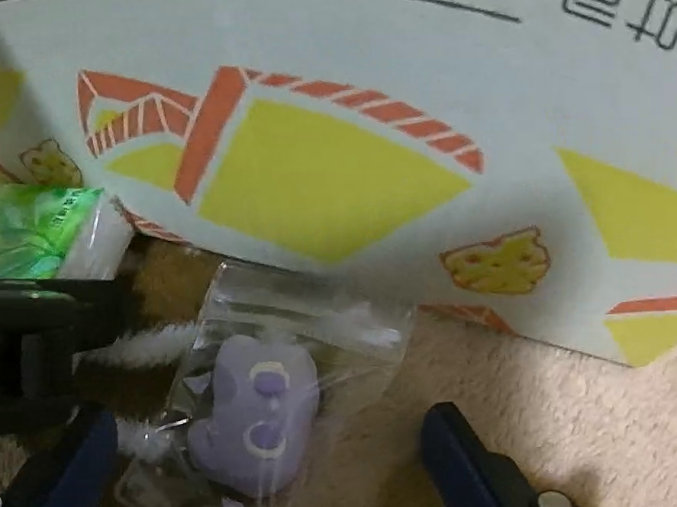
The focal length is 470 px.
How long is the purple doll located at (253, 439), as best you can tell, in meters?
Best guess, 0.039 m.
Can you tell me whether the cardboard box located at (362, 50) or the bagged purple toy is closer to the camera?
The cardboard box is the nearer one.
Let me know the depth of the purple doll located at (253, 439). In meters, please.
Maybe 0.106 m.
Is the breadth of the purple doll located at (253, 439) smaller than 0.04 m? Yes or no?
Yes
